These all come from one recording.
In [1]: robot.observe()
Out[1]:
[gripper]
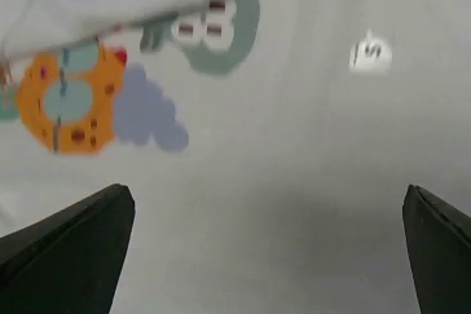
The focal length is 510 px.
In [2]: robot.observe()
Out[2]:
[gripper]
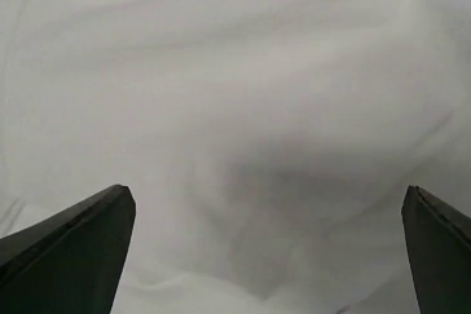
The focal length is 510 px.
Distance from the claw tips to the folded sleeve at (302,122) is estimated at 0.077 m.
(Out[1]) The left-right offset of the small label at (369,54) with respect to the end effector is 0.044 m right.
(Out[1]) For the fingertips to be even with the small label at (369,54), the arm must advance 0.104 m.
